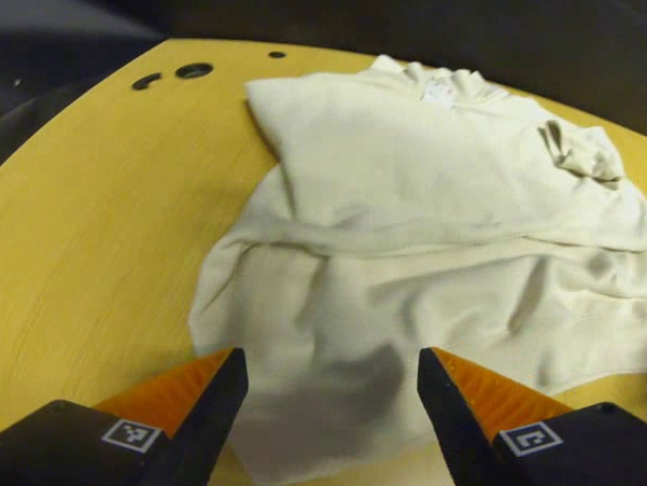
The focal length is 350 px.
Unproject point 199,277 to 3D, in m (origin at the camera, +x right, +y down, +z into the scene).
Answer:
(-0.078, 0.026, 0.207)

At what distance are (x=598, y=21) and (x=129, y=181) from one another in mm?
569

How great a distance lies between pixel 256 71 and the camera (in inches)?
15.61

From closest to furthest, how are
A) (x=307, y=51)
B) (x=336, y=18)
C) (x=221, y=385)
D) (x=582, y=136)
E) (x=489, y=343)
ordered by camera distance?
(x=221, y=385), (x=489, y=343), (x=582, y=136), (x=336, y=18), (x=307, y=51)

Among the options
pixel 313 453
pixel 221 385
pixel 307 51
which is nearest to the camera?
pixel 221 385

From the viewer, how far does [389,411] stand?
169 mm

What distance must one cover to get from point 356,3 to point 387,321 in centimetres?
42.2

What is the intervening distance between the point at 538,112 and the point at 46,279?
1.926 feet

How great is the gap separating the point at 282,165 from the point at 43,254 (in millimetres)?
223

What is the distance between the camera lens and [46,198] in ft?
0.83

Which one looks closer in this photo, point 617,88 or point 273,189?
point 273,189

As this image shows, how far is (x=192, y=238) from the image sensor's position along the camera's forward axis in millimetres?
236

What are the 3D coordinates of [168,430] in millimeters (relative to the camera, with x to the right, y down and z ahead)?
(-45, 64, 80)

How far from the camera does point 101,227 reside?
0.772 ft

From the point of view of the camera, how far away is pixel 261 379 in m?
0.18

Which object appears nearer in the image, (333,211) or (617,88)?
(333,211)

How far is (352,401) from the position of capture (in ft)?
0.57

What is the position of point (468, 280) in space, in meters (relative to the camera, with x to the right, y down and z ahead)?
(0.093, 0.030, 0.209)

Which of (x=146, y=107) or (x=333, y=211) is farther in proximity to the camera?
(x=146, y=107)

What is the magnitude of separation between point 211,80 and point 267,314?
13.77 inches

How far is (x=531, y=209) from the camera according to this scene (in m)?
0.25

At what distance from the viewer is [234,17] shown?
1.306ft

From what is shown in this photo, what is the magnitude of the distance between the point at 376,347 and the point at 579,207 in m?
0.24
